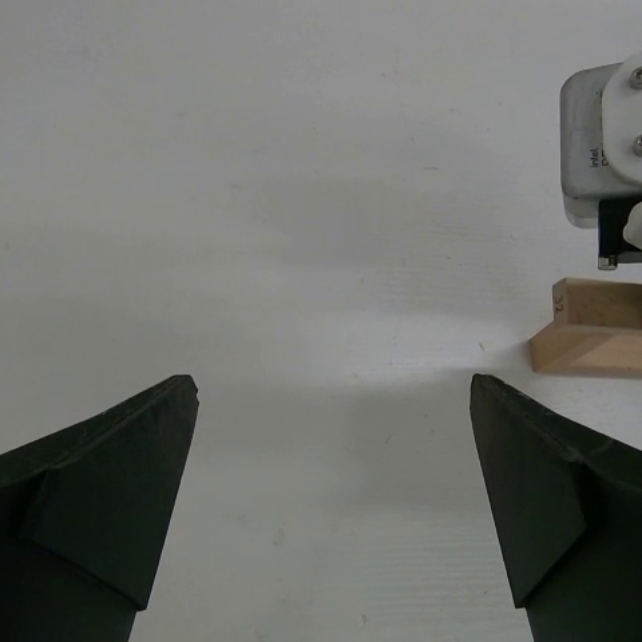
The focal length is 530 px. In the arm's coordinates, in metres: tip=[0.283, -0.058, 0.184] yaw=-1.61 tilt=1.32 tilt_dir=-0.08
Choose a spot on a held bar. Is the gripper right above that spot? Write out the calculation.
Held bar: at (594, 304)
Where the gripper would land: (304, 478)
Error right in the image ≈ 0.146 m
Error up in the image ≈ 0.077 m
Image right, in the arm's axes = (cos(yaw), sin(yaw)) = (cos(-1.61), sin(-1.61)) = (-0.039, -0.999)
Image up, in the arm's axes = (-sin(yaw), cos(yaw)) = (0.999, -0.039)
Move = error right × image right + error up × image up = 0.146 × (-0.039, -0.999) + 0.077 × (0.999, -0.039) = (0.071, -0.149) m
Goal = tip + move = (0.283, -0.058) + (0.071, -0.149) = (0.354, -0.207) m
Length of the move = √(0.071² + (-0.149)²) = 0.165 m
Lined up (within 0.02 m)? 0.165 ≥ 0.02, so no
